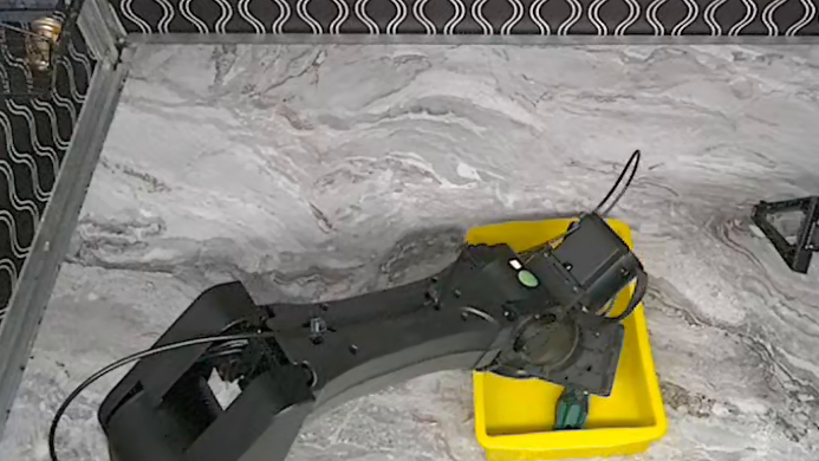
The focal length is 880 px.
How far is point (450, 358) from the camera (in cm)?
58.9
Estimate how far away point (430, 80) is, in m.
1.197
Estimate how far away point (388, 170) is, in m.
1.089
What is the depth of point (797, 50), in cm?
122.5
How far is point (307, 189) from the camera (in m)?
1.078
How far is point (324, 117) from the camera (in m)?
1.149
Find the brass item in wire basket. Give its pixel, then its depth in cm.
(39, 40), 83.6 cm
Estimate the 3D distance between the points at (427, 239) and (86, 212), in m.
0.412
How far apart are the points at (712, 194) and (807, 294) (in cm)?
16.1
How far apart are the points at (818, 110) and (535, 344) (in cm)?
68.0
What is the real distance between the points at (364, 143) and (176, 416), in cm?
64.2
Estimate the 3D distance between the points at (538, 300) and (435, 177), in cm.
46.7
